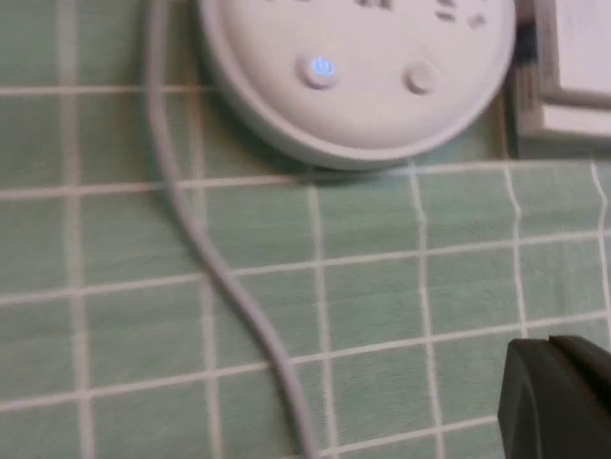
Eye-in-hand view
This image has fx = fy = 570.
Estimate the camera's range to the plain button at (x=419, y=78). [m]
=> About 0.238 m.
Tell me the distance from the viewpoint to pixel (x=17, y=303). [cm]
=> About 23.3 cm.
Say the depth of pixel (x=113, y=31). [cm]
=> About 24.6 cm.
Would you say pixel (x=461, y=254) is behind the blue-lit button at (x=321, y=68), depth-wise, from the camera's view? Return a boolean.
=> True
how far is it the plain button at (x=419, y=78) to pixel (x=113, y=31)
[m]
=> About 0.129 m.
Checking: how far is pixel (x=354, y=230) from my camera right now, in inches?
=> About 10.3 in.
